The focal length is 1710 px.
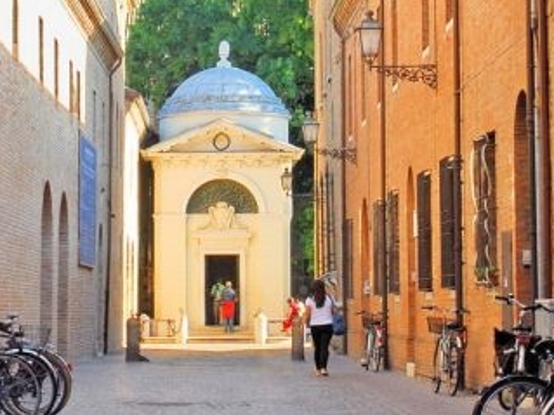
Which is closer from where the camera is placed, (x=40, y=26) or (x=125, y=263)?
(x=40, y=26)

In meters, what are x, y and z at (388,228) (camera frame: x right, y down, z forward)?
(1.90, 0.36, 29.40)

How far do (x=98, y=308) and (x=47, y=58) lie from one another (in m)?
10.6

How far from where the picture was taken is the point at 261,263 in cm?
6210

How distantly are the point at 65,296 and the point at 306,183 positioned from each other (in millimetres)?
32240

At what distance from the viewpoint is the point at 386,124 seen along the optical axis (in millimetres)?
29279

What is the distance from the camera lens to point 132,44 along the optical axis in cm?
6370

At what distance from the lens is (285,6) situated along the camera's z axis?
55.5m

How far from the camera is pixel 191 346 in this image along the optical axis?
49302mm

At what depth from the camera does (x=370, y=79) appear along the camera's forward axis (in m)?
32.3

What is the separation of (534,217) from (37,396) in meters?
5.16

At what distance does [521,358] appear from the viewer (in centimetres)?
1190

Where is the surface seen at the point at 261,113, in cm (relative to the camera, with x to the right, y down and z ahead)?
(-57, -341, 6229)

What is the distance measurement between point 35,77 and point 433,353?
8.86 m

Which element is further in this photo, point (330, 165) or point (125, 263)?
point (125, 263)

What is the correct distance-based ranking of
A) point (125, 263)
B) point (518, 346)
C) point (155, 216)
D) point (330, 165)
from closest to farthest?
1. point (518, 346)
2. point (330, 165)
3. point (125, 263)
4. point (155, 216)

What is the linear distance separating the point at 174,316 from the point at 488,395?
2035 inches

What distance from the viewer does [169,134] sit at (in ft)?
210

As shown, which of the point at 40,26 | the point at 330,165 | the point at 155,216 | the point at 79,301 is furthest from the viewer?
the point at 155,216

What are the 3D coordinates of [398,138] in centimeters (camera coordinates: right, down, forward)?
(196, -112, 2776)

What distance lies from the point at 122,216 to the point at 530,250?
31.8 metres

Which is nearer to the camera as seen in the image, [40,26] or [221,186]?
[40,26]

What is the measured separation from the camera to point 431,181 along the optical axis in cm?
2445
